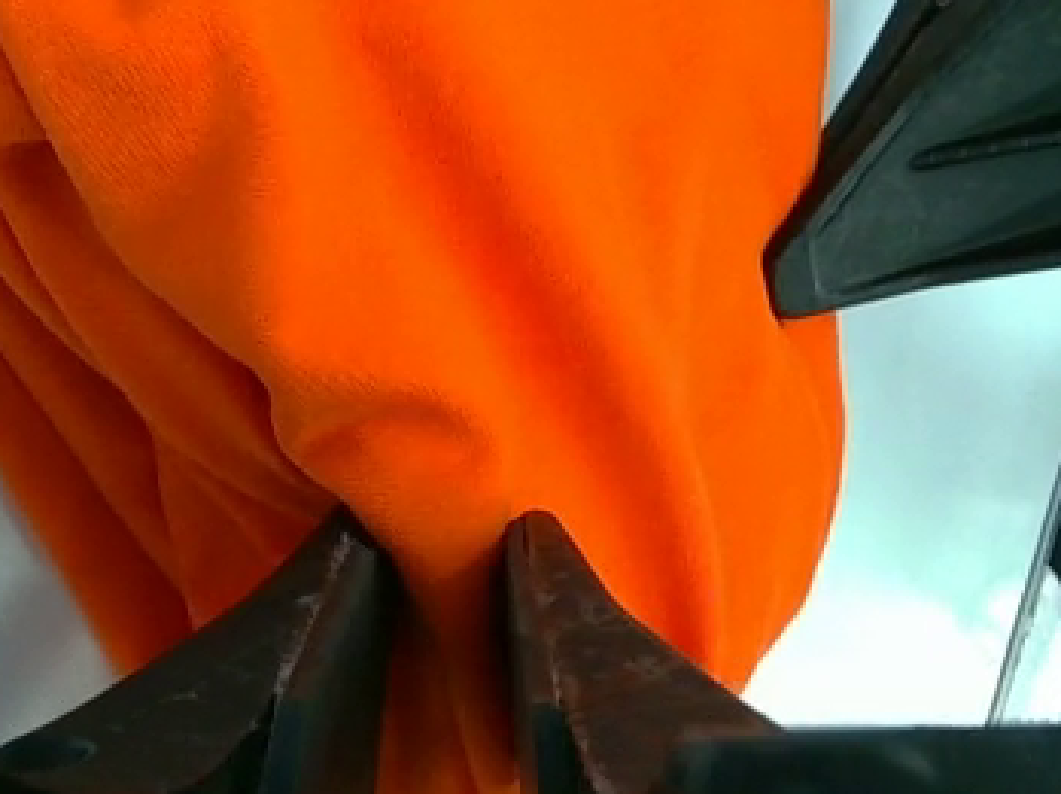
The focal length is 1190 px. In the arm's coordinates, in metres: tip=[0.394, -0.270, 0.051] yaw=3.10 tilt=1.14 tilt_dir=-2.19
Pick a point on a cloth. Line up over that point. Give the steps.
Cloth: pixel (433, 649)
Where the gripper would land: (261, 496)
Gap right in the image ≈ -0.007 m (measured parallel to the ground, though from here the point appears right of the landing spot)
Gap up in the image ≈ -0.014 m
Image right, in the arm's axes = (cos(yaw), sin(yaw)) = (cos(3.10), sin(3.10)) = (-0.999, 0.042)
Image up, in the arm's axes = (-sin(yaw), cos(yaw)) = (-0.042, -0.999)
Move = gap right · image right + gap up · image up = -0.007 · (-0.999, 0.042) + (-0.014) · (-0.042, -0.999) = (0.008, 0.014) m
Target = tip + move = (0.394, -0.270) + (0.008, 0.014) = (0.402, -0.256) m
Distance to move = √(0.008² + 0.014²) = 0.016 m
Lined up to begin with (within 0.02 m)? 0.016 < 0.02, so yes
